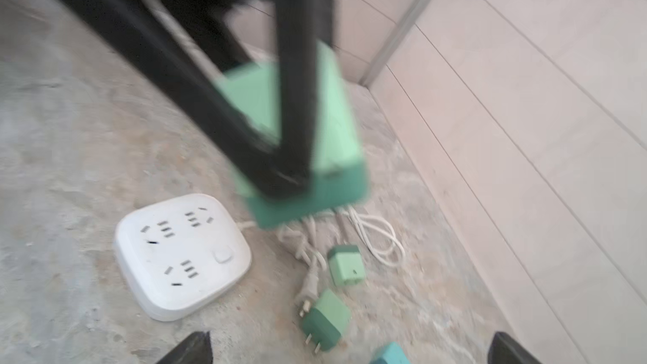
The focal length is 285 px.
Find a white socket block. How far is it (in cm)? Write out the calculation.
Position in the image: (183, 257)
Edge pixels: (153, 204), (208, 302)
Apparent span = √((208 − 153)² + (302 − 204)²) = 112 px
Physical span ≈ 10.1 cm
Distance from the camera = focal length × physical span / apparent span = 285 × 10.1 / 112 = 25.7 cm
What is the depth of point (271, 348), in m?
0.283
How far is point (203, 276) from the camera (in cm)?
25.7
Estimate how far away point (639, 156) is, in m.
0.448
